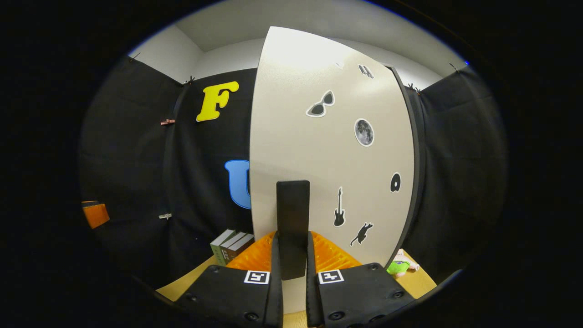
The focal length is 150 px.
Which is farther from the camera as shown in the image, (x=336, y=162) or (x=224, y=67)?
(x=224, y=67)

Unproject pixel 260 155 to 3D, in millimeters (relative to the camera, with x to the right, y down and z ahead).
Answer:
(-35, -16, 159)

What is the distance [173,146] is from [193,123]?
0.617 ft

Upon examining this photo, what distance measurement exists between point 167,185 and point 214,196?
1.003 ft

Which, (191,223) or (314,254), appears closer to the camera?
(314,254)

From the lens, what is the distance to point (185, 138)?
0.627m

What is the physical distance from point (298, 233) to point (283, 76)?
223 millimetres

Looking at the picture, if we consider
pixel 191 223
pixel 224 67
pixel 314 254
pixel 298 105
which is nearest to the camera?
pixel 314 254

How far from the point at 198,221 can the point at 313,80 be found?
78.7 centimetres

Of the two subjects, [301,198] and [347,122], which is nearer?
[301,198]

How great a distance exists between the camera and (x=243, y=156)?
26.87 inches

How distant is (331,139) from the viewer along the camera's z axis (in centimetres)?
17.5

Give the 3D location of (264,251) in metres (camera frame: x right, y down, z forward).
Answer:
(-0.023, 0.080, 0.104)

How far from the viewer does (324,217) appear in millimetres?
177

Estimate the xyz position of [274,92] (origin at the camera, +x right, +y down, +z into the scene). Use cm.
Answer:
(-2.2, -10.8, 16.2)

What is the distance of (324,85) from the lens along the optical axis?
173mm

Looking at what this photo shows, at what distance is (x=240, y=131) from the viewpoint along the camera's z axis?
0.687 meters

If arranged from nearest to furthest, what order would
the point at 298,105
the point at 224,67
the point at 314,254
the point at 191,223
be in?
the point at 314,254 < the point at 298,105 < the point at 191,223 < the point at 224,67

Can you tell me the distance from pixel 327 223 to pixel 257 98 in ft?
0.661

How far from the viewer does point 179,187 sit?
59.6 cm

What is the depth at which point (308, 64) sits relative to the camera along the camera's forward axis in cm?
17.1

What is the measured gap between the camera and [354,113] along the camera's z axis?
18.0cm

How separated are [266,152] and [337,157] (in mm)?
88
